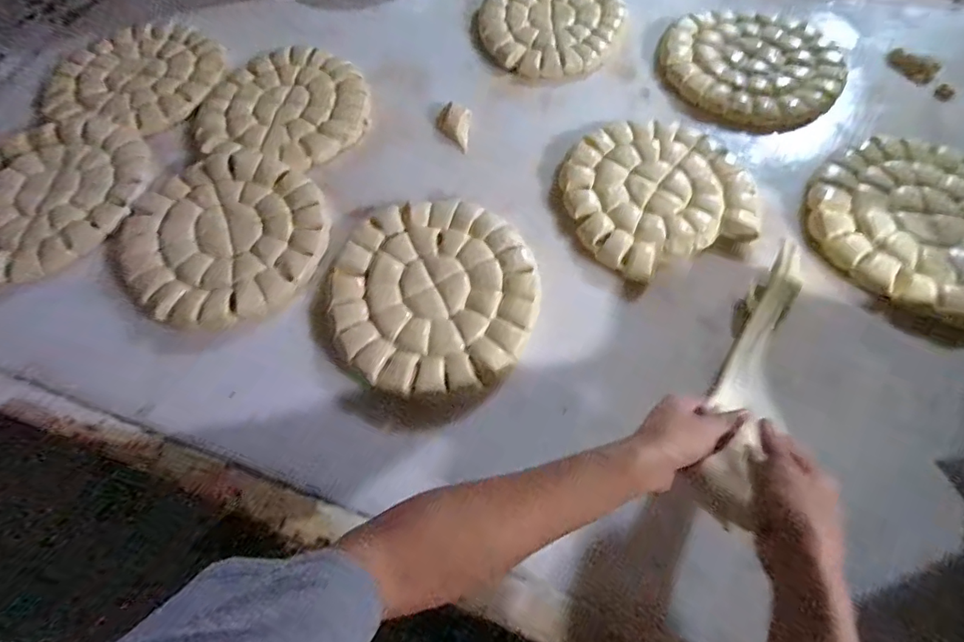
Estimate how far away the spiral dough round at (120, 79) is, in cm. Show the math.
Endpoints: (58, 64), (213, 87)
Real span: about 27.3 cm
Span in pixels = sqrt((213 - 58)^2 + (87 - 64)^2) = 157 px
Focal length: about 480 px
Depth = focal length * real span / span in pixels = 480 * 27.3 / 157 = 83.5 cm
